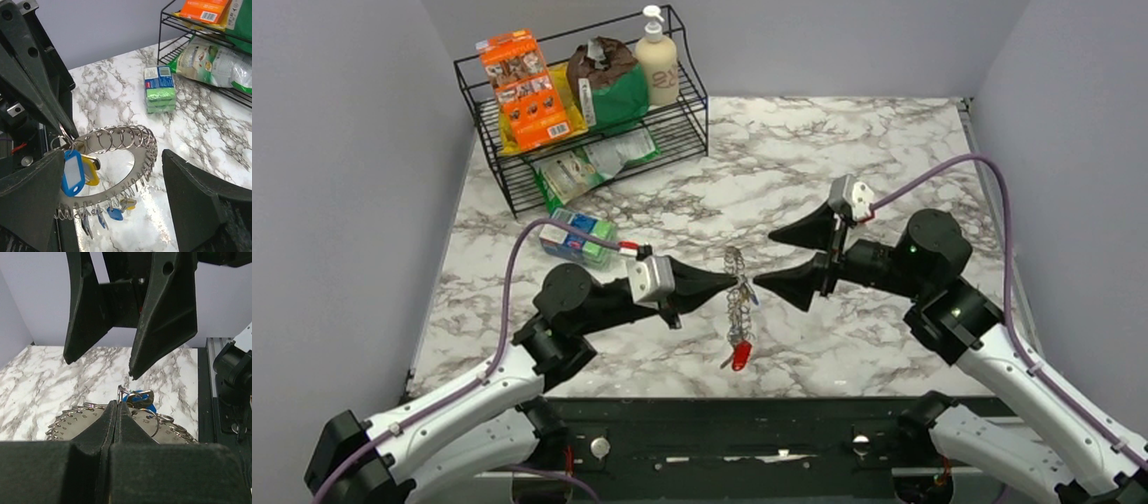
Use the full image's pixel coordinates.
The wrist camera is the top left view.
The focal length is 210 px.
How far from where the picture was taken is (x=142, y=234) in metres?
0.38

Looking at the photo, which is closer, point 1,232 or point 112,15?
point 1,232

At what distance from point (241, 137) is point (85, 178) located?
0.44 m

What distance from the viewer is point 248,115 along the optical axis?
1.737 feet

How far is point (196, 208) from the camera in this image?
0.08 meters

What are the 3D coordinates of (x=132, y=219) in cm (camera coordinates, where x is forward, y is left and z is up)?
(40.1, -1.3, -18.2)

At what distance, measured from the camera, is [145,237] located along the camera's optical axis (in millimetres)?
379

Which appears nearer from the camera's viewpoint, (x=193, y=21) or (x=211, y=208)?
(x=211, y=208)

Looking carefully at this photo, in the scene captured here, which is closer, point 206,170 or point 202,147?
point 206,170

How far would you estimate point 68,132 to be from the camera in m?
0.17

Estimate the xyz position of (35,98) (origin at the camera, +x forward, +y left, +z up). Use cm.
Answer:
(17.0, 7.6, 2.3)

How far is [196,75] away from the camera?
57.7cm

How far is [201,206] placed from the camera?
0.08 meters

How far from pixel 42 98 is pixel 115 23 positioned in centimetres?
62.9

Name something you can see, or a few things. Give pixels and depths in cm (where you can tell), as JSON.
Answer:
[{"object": "keyring", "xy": [143, 164]}, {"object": "blue tag", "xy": [72, 172], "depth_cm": 16.4}]

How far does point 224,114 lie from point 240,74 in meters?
0.10

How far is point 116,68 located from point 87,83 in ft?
0.37

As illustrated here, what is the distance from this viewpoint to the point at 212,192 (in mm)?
72
